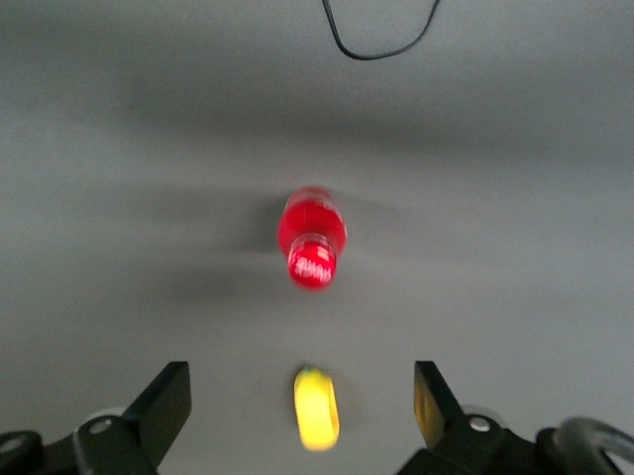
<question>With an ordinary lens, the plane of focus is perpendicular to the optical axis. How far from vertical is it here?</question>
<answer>77 deg</answer>
